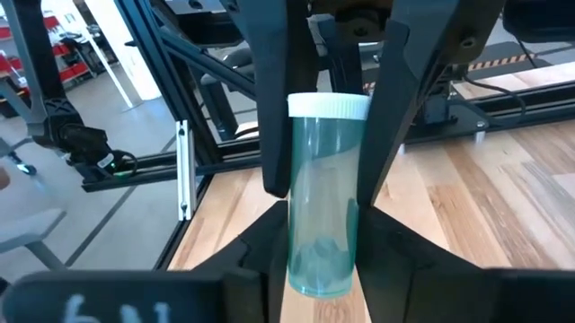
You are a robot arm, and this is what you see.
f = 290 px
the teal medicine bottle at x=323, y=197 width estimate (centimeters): 2.0
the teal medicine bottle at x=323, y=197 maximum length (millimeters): 60
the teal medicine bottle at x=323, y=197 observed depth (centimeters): 8.4
